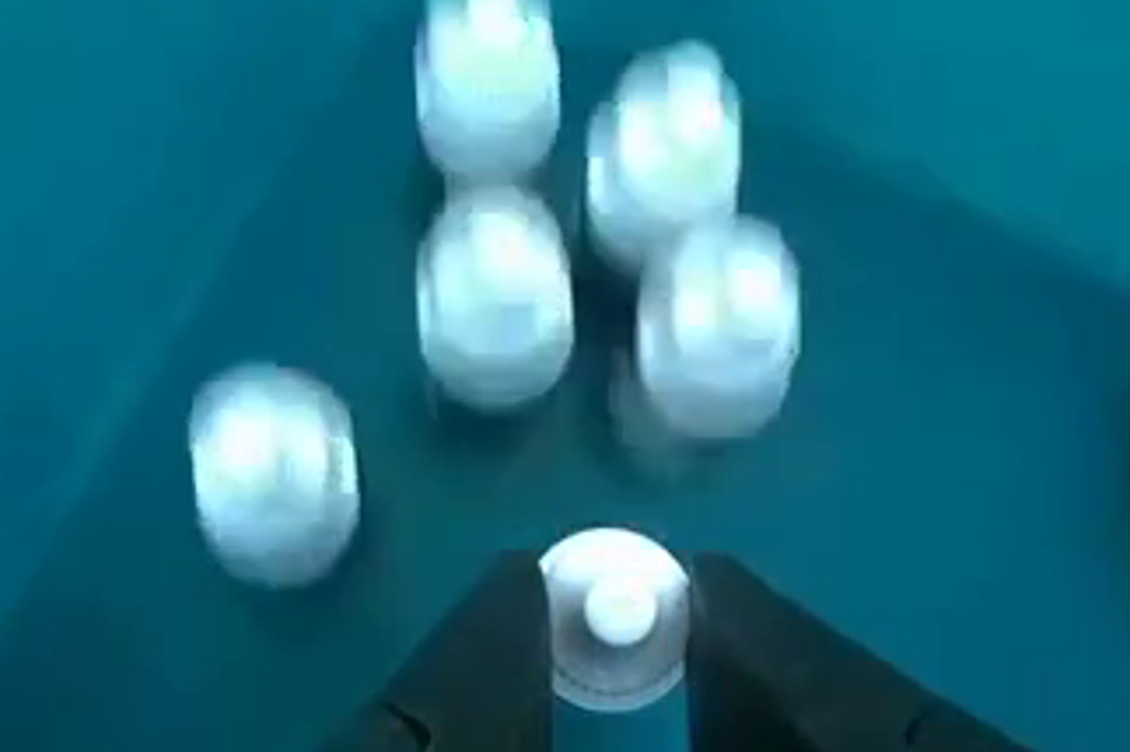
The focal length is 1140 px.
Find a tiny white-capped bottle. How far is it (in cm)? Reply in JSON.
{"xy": [488, 64], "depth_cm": 13.3}
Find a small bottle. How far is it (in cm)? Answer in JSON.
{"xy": [666, 127], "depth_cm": 13.2}
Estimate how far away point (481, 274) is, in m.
0.133
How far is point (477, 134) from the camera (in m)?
0.138
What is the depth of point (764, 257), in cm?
13.0
